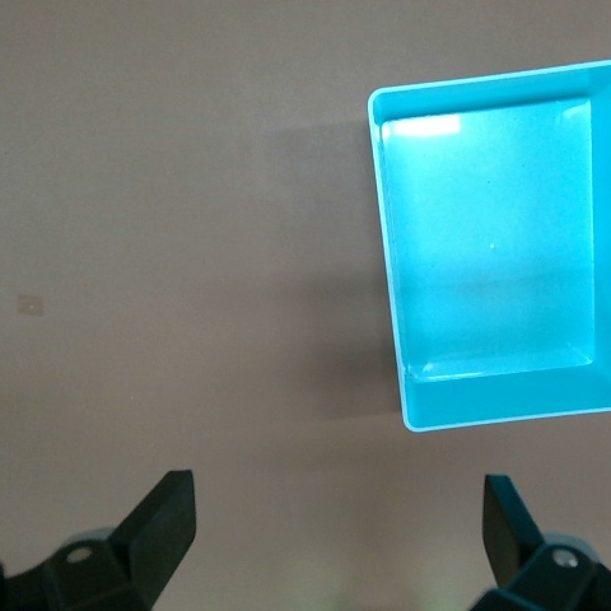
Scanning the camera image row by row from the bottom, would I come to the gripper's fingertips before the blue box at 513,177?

Yes

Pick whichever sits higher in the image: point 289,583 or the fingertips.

The fingertips

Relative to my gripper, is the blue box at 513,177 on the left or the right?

Right

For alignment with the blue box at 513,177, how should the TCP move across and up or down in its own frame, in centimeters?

16.0 cm right and 15.5 cm up

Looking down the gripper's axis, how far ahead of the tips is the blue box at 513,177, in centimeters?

37.6 cm

